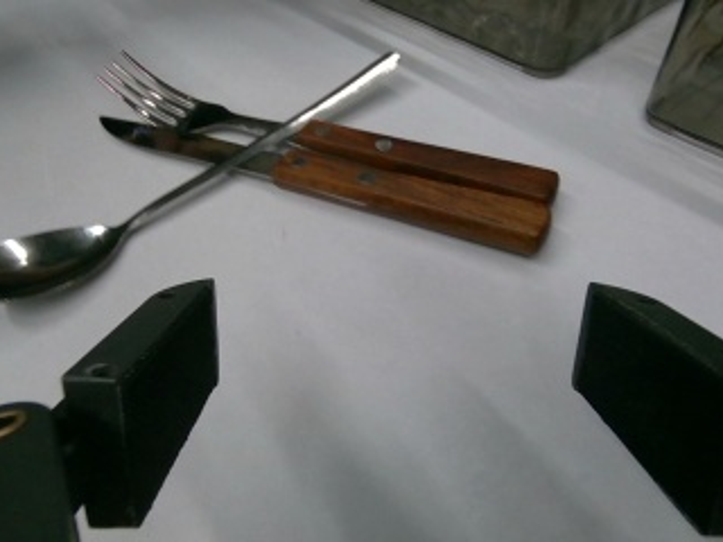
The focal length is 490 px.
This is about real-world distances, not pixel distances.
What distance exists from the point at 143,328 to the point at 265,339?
0.072 meters

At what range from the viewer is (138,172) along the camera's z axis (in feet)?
0.659

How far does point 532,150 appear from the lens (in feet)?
0.595

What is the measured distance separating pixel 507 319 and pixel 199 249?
10.4 cm

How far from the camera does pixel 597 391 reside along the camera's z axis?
0.289 ft

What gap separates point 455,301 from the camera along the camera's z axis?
0.473ft

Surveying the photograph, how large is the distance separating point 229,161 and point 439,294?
9.8cm

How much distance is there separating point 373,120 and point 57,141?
14.9 cm

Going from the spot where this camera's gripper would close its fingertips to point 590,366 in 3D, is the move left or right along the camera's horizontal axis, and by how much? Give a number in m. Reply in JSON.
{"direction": "right", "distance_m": 0.036}

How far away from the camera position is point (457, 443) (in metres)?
0.119

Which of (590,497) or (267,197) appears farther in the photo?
(267,197)

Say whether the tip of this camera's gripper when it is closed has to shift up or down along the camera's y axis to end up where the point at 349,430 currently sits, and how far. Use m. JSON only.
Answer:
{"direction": "down", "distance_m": 0.034}

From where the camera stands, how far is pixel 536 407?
12.2 cm

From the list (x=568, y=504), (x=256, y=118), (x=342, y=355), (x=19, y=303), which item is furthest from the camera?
(x=256, y=118)

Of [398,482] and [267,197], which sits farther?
[267,197]

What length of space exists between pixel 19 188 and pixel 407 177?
0.167 meters

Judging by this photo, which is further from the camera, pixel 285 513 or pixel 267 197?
pixel 267 197

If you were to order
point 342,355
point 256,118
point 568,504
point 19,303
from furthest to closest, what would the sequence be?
1. point 256,118
2. point 19,303
3. point 342,355
4. point 568,504

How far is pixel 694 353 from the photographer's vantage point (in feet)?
0.221

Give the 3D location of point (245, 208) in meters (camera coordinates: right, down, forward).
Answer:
(-0.043, -0.023, 0.180)

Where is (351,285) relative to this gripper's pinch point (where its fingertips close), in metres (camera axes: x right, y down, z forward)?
(-0.009, -0.002, 0.039)

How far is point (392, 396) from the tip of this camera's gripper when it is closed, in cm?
3.0

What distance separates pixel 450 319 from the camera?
140 millimetres

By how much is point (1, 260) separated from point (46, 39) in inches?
8.18

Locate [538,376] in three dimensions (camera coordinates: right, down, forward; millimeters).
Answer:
(45, 27, 127)

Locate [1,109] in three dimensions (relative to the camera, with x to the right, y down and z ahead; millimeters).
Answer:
(-188, -84, 249)

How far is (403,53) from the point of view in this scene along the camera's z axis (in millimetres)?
234
